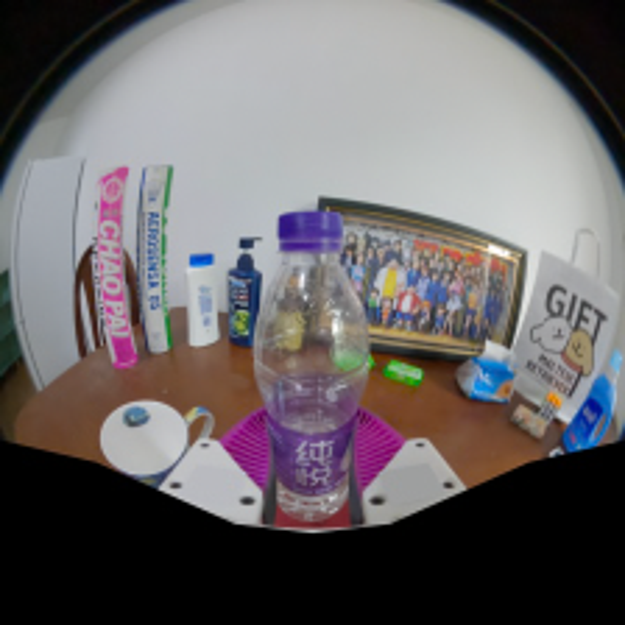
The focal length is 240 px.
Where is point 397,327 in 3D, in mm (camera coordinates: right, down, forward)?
(201, 40, 563)

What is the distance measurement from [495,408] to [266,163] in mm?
805

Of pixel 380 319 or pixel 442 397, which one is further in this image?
pixel 380 319

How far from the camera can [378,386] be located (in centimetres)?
45.4

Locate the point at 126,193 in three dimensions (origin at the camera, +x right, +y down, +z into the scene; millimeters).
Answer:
(-679, -425, 597)

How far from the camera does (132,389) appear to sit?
12.75 inches

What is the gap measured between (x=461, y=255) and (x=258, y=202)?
1.774 feet

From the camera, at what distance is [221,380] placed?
0.410 meters

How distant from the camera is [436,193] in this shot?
1.697 feet

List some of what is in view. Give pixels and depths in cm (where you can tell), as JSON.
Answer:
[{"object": "white mug", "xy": [152, 436], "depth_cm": 18.6}, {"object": "framed group photograph", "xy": [433, 285], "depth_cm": 53.7}, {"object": "blue label", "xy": [244, 291], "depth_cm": 48.3}, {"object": "clear plastic water bottle", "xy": [308, 358]}, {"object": "blue cap", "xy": [202, 260], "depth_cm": 45.2}, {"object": "brown wooden table", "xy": [85, 397]}]

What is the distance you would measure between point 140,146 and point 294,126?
594mm

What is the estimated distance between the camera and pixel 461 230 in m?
0.487

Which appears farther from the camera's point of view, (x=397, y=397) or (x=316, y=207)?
(x=316, y=207)

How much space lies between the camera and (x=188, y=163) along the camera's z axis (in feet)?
1.838

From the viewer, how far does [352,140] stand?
19.77 inches

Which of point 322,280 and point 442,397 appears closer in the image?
point 322,280

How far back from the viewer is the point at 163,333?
441 millimetres

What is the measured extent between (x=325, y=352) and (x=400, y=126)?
26.16 inches
